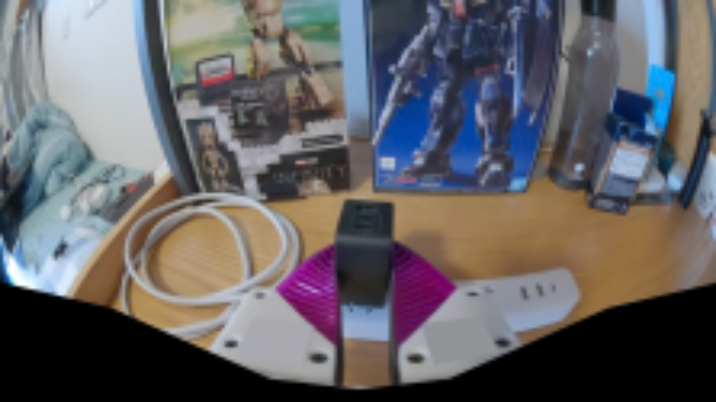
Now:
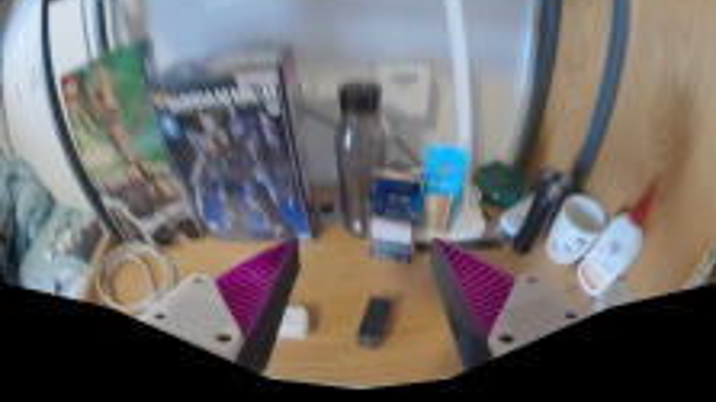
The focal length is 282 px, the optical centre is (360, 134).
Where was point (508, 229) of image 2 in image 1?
[674, 184]
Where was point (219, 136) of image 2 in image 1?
out of view
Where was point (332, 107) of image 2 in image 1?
hidden
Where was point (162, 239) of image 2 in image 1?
[276, 186]
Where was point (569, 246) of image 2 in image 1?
out of view
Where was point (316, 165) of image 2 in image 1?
hidden
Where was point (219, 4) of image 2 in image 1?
out of view
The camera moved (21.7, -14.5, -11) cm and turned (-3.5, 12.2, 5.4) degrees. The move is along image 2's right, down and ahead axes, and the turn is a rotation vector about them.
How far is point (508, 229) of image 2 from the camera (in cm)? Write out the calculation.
Same point in image 1: (674, 184)
Lens distortion: too large to triangulate
Depth by eye ≈ 41.9 cm
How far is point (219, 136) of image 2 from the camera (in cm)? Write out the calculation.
Same point in image 1: out of view, so can't triangulate
Depth by eye ≈ 32.0 cm
